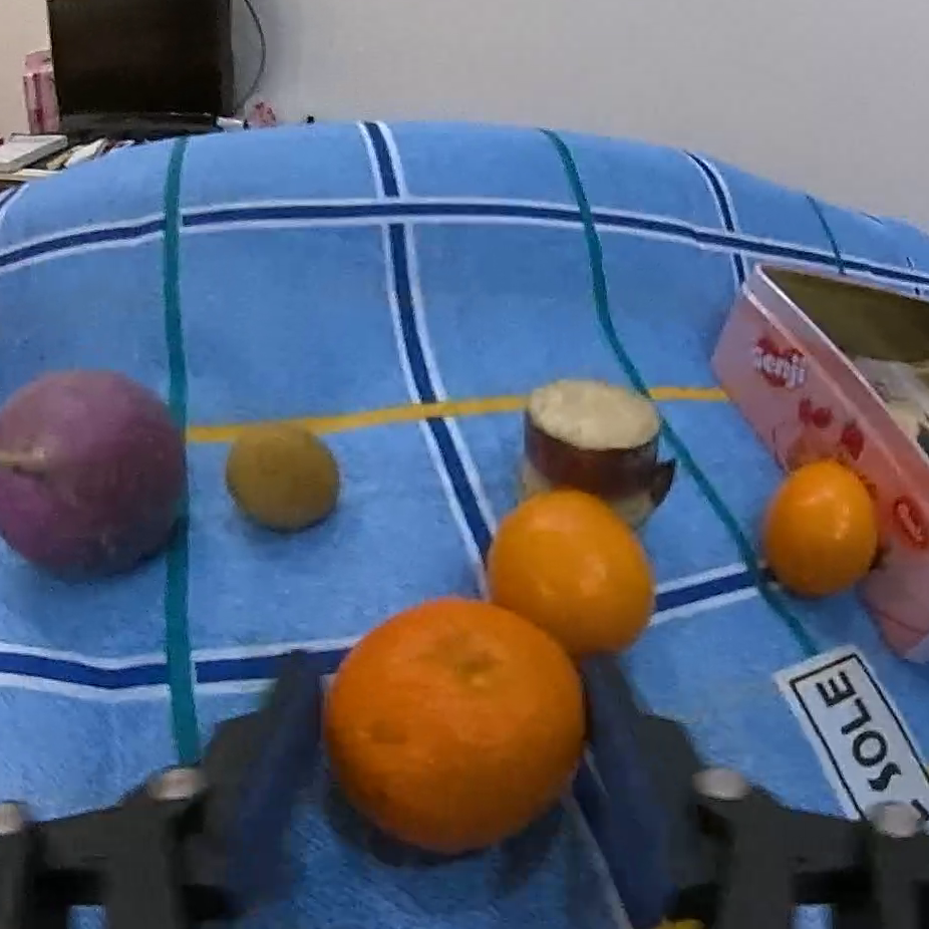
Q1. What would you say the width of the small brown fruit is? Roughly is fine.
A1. Maybe 1 inch.

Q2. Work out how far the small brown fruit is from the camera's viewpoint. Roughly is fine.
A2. 6 inches.

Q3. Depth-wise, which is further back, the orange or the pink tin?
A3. The farther one is the pink tin.

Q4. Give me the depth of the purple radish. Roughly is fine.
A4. Maybe 4 inches.

